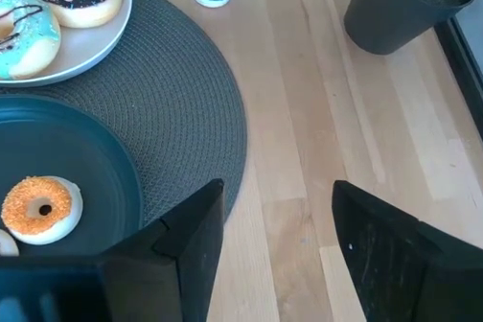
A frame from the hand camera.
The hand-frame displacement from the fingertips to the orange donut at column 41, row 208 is 16.4 cm left, 6.5 cm down and 10.0 cm forward.
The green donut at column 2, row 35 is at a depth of 25.1 cm.
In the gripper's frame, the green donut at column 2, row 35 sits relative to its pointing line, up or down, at 5.3 cm up.
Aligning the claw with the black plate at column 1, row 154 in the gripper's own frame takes 20.7 cm left and 3.4 cm down.
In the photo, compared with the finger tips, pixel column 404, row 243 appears lower.
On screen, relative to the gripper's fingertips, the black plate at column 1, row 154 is higher.
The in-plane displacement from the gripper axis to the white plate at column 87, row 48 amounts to 16.5 cm left and 4.2 cm up.
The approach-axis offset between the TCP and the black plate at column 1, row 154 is 12.9 cm.
